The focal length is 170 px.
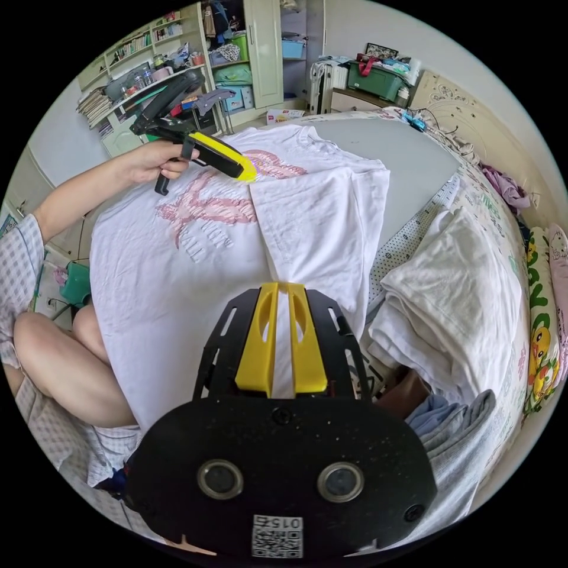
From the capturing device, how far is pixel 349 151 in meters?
0.31

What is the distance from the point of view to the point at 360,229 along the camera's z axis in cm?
22.1

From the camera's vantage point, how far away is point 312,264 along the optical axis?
20.3cm

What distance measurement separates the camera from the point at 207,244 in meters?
0.22

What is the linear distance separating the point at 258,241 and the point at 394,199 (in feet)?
0.92

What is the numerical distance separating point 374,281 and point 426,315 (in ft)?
0.27

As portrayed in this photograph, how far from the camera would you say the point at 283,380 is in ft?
0.60

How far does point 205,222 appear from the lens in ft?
0.75

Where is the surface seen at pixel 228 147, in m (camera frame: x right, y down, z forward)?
(-0.091, -0.225, 0.201)

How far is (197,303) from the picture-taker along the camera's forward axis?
0.632 feet

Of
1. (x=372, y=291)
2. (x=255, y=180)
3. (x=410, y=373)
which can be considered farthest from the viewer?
(x=255, y=180)

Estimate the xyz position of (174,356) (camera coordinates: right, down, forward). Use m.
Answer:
(-0.139, 0.085, 0.174)

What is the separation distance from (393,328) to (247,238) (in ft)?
0.73

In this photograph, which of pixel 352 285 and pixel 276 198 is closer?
pixel 352 285

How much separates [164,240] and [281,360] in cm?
24.9

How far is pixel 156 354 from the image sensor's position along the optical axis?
0.567 ft

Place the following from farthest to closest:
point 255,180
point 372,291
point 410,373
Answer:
point 255,180
point 372,291
point 410,373

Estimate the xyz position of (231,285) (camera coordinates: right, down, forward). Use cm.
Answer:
(-6.6, -0.4, 20.0)

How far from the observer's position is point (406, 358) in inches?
6.16

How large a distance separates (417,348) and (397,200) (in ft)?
0.90

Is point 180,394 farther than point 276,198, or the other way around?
point 276,198

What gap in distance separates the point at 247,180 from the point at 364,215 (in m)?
0.21

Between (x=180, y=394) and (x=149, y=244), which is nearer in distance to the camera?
(x=180, y=394)
